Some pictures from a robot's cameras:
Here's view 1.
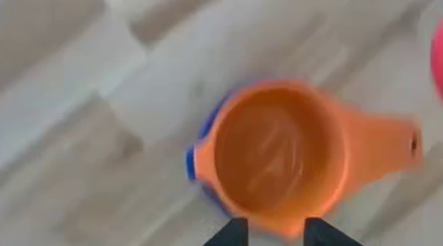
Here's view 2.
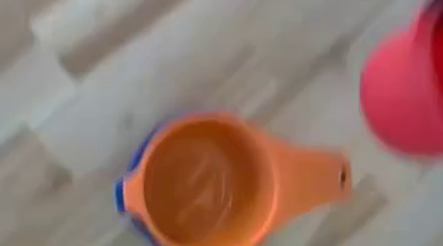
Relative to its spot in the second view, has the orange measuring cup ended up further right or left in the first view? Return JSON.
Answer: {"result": "right"}
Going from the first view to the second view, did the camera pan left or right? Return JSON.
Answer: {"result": "right"}
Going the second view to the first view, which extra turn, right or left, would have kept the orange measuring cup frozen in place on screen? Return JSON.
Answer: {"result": "right"}
